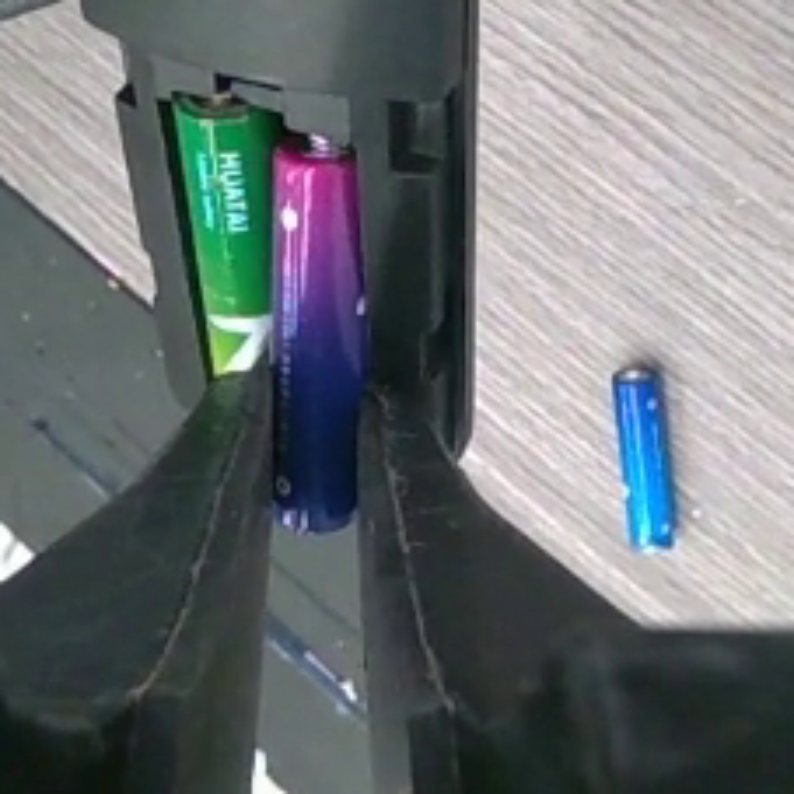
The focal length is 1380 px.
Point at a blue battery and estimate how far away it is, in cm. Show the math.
Location: (638, 400)
Edge pixels: (635, 368), (655, 552)
Size in the image = sqrt((655 - 635)^2 + (552 - 368)^2) = 185 px
Actual size: about 4.4 cm
Distance from the camera = focal length * actual size / size in the image = 1380 * 4.4 / 185 = 32.8 cm
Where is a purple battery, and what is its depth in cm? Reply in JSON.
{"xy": [313, 173], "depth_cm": 13.2}
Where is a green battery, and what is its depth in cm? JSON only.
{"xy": [229, 138], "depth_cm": 13.2}
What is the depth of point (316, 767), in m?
0.394
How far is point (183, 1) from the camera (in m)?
0.123
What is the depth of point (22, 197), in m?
0.386
